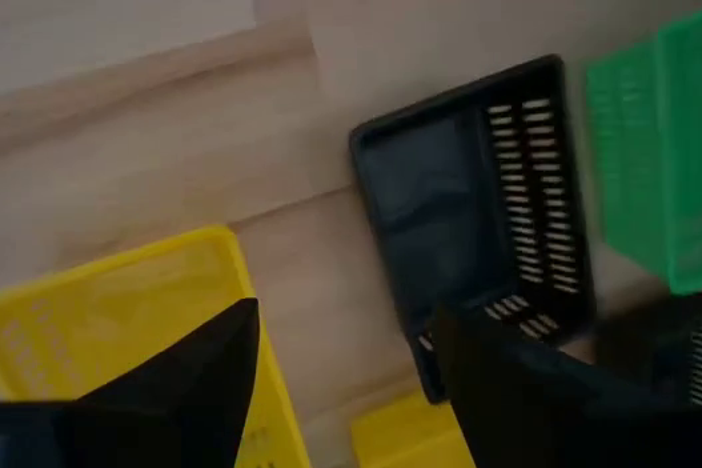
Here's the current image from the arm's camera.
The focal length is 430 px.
Query: Keeping the camera still, which direction would the black basket at (464, 162) have to move to be centred left-to-right in the image? Pick left or right.
A) right
B) left
Result: B)
Query: State whether the yellow basket at (71, 328) appears to the left or right of the gripper in the photo.
A) left
B) right
Result: A)
Query: which direction does the green basket at (662, 84) need to be dragged to reach the black basket at (464, 162), right or left?
A) right
B) left
Result: B)
